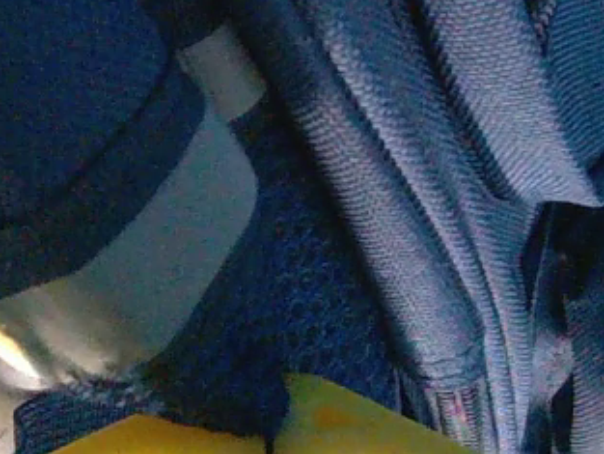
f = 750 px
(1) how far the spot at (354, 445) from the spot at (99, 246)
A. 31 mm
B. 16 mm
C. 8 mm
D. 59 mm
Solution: A
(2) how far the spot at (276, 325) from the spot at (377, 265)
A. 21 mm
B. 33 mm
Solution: A
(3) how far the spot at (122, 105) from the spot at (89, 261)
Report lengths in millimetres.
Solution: 15 mm
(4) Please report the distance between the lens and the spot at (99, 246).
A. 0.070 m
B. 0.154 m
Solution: A
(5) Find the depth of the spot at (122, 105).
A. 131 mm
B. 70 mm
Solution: B
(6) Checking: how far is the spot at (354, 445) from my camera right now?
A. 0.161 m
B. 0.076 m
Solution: B
